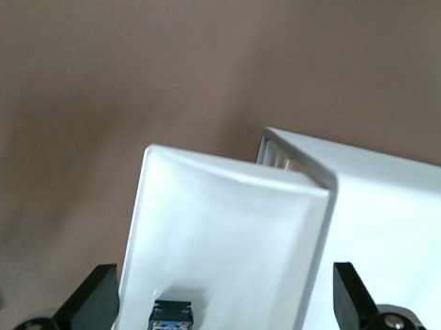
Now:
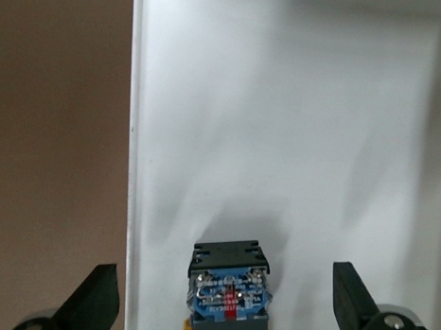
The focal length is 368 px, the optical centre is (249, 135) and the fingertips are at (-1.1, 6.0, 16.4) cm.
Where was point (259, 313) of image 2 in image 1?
out of view
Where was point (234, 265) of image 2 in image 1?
[173, 319]
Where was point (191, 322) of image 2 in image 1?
out of view
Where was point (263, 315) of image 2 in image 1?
out of view
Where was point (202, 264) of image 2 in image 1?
[157, 316]
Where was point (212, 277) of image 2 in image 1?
[161, 324]
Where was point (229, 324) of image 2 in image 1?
out of view
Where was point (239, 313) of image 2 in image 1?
out of view
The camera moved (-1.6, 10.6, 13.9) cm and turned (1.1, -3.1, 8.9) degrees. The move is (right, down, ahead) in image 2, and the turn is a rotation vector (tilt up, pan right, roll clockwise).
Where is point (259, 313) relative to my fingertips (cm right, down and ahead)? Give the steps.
Same point in image 1: out of view, so can't triangulate
Estimated depth ≈ 15.4 cm
Right of the camera = (x - centre x) * depth / focal length = (259 - 249) * 15.4 / 368 = 0.4 cm
Down from the camera = (y - centre y) * depth / focal length = (313 - 135) * 15.4 / 368 = 7.4 cm
From the fingertips = (right, down, depth) - fingertips = (0.4, 7.4, 15.4) - (-1.1, 6.0, 16.4) = (1.5, 1.4, -1.0) cm
If I closed now, would that point be between the fingertips? maybe
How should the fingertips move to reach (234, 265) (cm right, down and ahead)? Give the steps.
Same point in image 1: (173, 319)
Lens distortion: small
Corrected for the turn = (173, 319) rotated by (-1.1, 3.1, -8.9) degrees = (223, 335)
Shift in y = 335 - 265 = 70 px
Pixels from centre = 335 - 135 = 200 px
Depth = (focal length * move down - pixels from centre * move ahead) / shift = (368 * 10.6 - 200 * 13.9) / 70 = (3900.8 - 2780) / 70 = 1120.8 / 70 = 16.0 cm
Right of the camera = (x - centre x) * depth / focal length = (234 - 249) * 16.0 / 368 = -0.7 cm
Down from the camera = (y - centre y) * depth / focal length = (265 - 135) * 16.0 / 368 = 5.7 cm
From the fingertips = (right, down, depth) - fingertips = (-0.7, 5.7, 16.0) - (-1.1, 6.0, 16.4) = (0.4, -0.3, -0.4) cm
If I closed now, would that point be between the fingertips? yes
